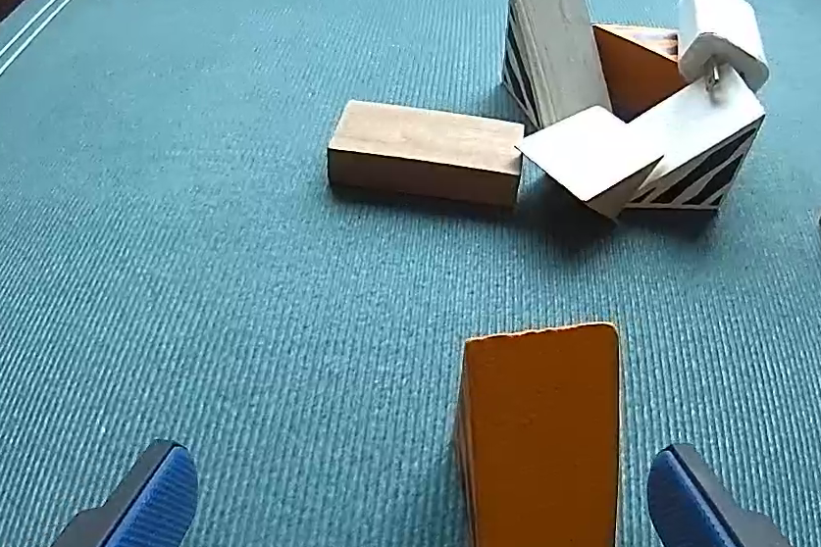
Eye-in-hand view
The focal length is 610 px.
- Drawing a vertical divider line midway between the orange wooden block located at (536, 442) and the brown block located at (383, 145), which side of it is the orange wooden block located at (536, 442) on, left or right? Answer in JSON.
- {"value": "right"}
- If pixels are streamed from the bottom row upward, does the brown block located at (383, 145) arrive before the orange wooden block located at (536, 442)? Answer in JSON.
- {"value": "no"}
- If things can only be pushed rightward in the camera's view, which of the brown block located at (383, 145) or the orange wooden block located at (536, 442) should be pushed to widen the gap between them? Answer in JSON.
- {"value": "the orange wooden block"}
